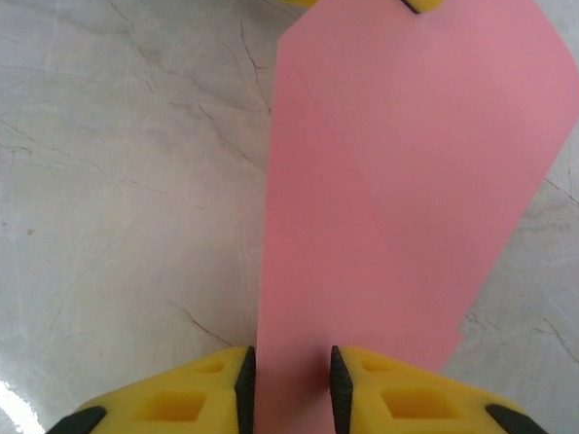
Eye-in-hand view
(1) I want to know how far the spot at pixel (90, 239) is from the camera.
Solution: ~10 centimetres
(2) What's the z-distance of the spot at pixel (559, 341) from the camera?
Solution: ~13 centimetres
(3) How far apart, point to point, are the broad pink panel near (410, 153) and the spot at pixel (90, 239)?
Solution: ~10 centimetres
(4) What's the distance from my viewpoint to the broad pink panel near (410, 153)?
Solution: ~12 centimetres
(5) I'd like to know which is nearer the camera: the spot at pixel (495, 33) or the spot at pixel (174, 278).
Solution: the spot at pixel (174, 278)
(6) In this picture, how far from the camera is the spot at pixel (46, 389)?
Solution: ~9 centimetres
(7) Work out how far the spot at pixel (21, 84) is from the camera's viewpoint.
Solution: ~11 centimetres
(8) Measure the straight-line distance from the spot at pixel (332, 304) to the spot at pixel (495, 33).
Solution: ~11 centimetres
